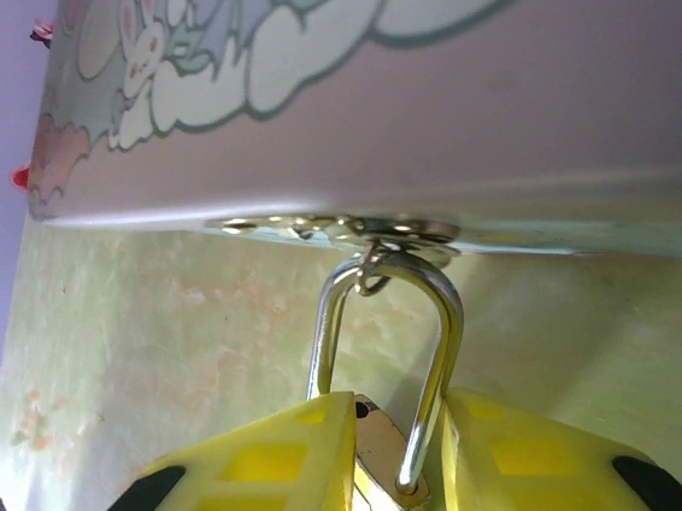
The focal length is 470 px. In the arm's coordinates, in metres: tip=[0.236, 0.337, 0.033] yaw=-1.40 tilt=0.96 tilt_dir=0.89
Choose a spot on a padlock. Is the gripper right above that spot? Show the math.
Padlock: at (381, 447)
Spot straight below the gripper: (462, 396)
Gap right in the picture ≈ -0.016 m
Gap up in the picture ≈ -0.011 m
Picture right, in the arm's axes = (cos(yaw), sin(yaw)) = (cos(-1.40), sin(-1.40)) = (0.170, -0.985)
Picture up, in the arm's axes = (-sin(yaw), cos(yaw)) = (0.985, 0.170)
Move = gap right × picture right + gap up × picture up = -0.016 × (0.170, -0.985) + (-0.011) × (0.985, 0.170) = (-0.014, 0.014) m
Target = tip + move = (0.236, 0.337) + (-0.014, 0.014) = (0.222, 0.351) m
Distance to move = √((-0.014)² + 0.014²) = 0.01980 m
Lined up (within 0.02 m)? 0.01980 < 0.02, so yes
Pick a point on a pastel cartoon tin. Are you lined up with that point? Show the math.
Pastel cartoon tin: at (482, 92)
Spot straight below the gripper: (462, 396)
Gap right in the picture ≈ 0.053 m
Gap up in the picture ≈ 0.030 m
Picture right, in the arm's axes = (cos(yaw), sin(yaw)) = (cos(-1.40), sin(-1.40)) = (0.170, -0.985)
Picture up, in the arm's axes = (-sin(yaw), cos(yaw)) = (0.985, 0.170)
Move = gap right × picture right + gap up × picture up = 0.053 × (0.170, -0.985) + 0.030 × (0.985, 0.170) = (0.039, -0.047) m
Target = tip + move = (0.236, 0.337) + (0.039, -0.047) = (0.275, 0.290) m
Distance to move = √(0.039² + (-0.047)²) = 0.061 m
Lined up (within 0.02 m)? 0.061 ≥ 0.02, so no
